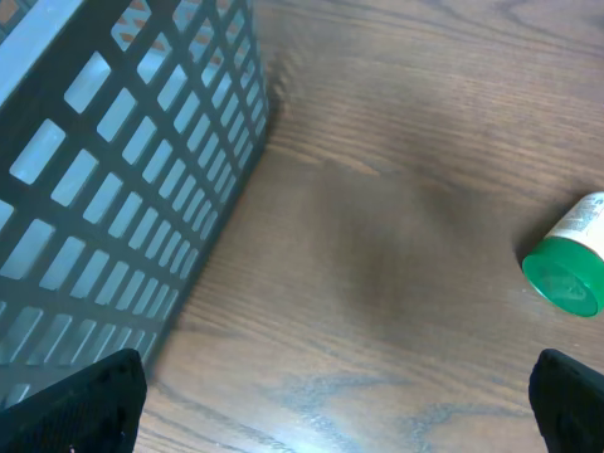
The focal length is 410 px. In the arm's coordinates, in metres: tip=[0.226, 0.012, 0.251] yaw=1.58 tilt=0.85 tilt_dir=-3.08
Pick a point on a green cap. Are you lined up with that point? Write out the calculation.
Green cap: at (566, 272)
Going straight down, the gripper lands at: (350, 388)
Offset right in the image: about 0.162 m
Offset up in the image: about 0.080 m
Image right, in the arm's axes = (cos(yaw), sin(yaw)) = (cos(1.58), sin(1.58)) = (-0.009, 1.000)
Image up, in the arm's axes = (-sin(yaw), cos(yaw)) = (-1.000, -0.009)
Move = offset right * image right + offset up * image up = 0.162 * (-0.009, 1.000) + 0.080 * (-1.000, -0.009) = (-0.081, 0.161) m
Target = tip + move = (0.226, 0.012) + (-0.081, 0.161) = (0.145, 0.173) m
Distance to move = sqrt((-0.081)^2 + 0.161^2) = 0.180 m
Lined up (within 0.02 m)? 0.180 >= 0.02, so no
